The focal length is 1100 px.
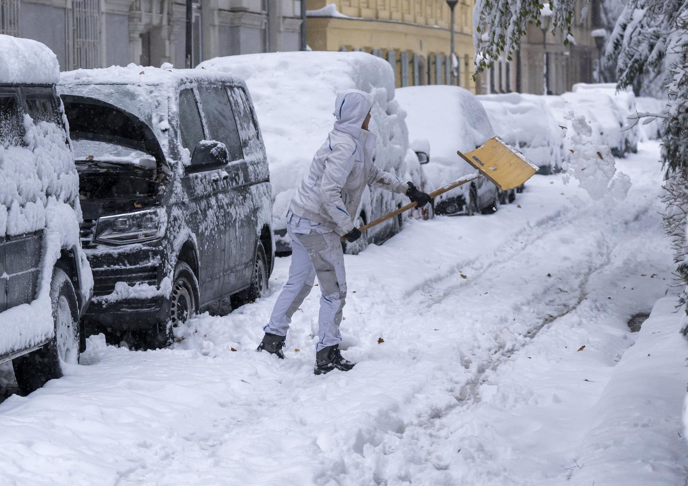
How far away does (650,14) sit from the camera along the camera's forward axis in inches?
484

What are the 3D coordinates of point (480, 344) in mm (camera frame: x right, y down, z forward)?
(1005, 750, 8133)

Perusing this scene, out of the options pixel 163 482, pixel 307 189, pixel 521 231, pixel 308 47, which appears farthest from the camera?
pixel 308 47

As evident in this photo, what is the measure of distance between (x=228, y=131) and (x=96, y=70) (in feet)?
4.12

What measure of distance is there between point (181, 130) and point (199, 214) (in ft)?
2.05

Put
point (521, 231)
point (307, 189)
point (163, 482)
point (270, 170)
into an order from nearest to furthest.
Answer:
point (163, 482) < point (307, 189) < point (270, 170) < point (521, 231)

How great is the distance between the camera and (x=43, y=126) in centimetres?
653

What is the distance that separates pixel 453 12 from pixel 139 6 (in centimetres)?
1502

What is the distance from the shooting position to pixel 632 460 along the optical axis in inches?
203

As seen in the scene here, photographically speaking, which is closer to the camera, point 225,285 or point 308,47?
point 225,285

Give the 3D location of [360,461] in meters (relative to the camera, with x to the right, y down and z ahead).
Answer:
(0.08, 1.05, 5.32)

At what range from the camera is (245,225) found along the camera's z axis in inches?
357

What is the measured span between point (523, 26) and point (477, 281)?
131 inches

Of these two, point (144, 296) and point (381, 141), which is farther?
point (381, 141)

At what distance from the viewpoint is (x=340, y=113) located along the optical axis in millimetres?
7113

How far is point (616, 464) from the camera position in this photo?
511 cm

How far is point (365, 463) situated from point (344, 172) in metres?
2.28

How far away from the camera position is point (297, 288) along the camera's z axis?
24.8ft

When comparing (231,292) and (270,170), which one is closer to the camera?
(231,292)

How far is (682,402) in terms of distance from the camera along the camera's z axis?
237 inches

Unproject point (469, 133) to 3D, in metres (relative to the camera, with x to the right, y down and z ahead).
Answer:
(1.86, -1.63, 16.41)

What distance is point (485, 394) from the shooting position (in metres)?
6.72

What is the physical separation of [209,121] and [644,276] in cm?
532
